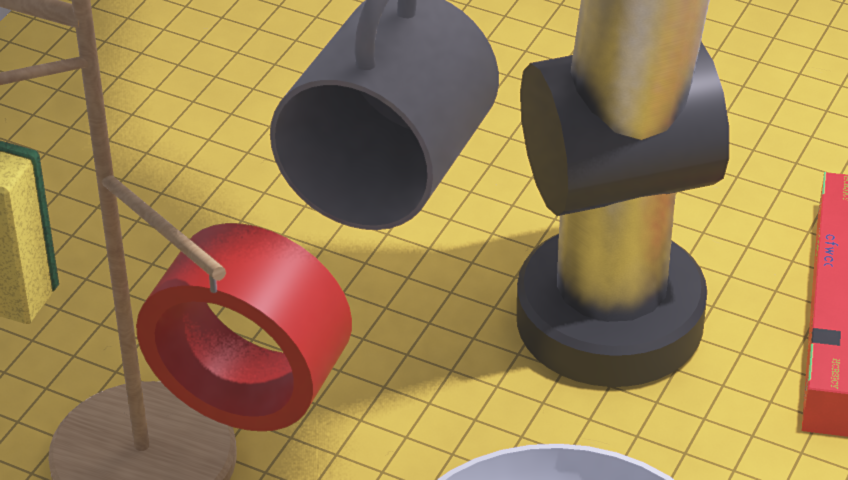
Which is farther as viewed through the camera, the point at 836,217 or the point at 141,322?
the point at 836,217

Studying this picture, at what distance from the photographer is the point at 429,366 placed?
1391 mm

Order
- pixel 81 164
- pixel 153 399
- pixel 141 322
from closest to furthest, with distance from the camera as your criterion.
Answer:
pixel 141 322
pixel 153 399
pixel 81 164

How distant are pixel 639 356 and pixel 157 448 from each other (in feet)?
0.95

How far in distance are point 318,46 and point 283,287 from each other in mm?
539

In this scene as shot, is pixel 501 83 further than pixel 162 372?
Yes

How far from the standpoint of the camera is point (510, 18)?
1645mm

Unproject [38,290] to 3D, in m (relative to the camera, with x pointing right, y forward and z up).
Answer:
(-0.184, 1.093, -0.024)

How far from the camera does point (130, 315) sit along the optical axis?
125.2 cm

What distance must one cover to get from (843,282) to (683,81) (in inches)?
8.48

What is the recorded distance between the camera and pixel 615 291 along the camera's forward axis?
4.433 feet

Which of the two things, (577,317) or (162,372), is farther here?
(577,317)

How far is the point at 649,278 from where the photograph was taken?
1.35 metres

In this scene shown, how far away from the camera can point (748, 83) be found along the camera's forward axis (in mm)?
1588

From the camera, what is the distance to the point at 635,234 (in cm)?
132.1

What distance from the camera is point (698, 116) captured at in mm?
1271

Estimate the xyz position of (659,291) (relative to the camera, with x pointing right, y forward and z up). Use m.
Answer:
(0.141, 1.369, -0.031)

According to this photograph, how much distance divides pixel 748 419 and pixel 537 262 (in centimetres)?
16.2

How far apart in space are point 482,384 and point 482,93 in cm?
24.3

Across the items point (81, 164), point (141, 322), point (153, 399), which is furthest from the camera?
point (81, 164)

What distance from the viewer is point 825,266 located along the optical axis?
4.587ft

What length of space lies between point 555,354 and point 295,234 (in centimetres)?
20.7

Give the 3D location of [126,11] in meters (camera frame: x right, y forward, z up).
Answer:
(-0.215, 1.655, 0.165)
